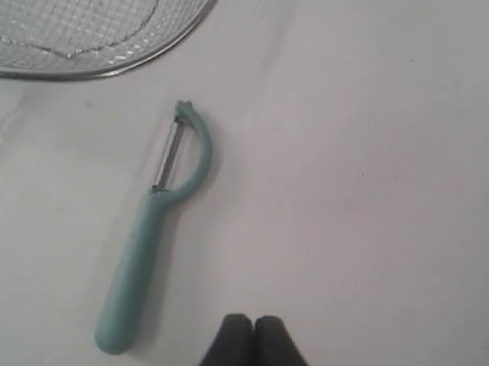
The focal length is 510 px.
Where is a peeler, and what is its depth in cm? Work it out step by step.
Pixel: (132, 277)
Endpoints: (113, 354), (200, 117)
Size in pixels = √((200 − 113)² + (354 − 117)²) = 252 px
Actual size ≈ 15.6 cm
Depth = focal length × actual size / size in pixels = 510 × 15.6 / 252 = 31.6 cm
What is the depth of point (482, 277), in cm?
33.7
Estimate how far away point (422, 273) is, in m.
0.334
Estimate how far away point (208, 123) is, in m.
0.338
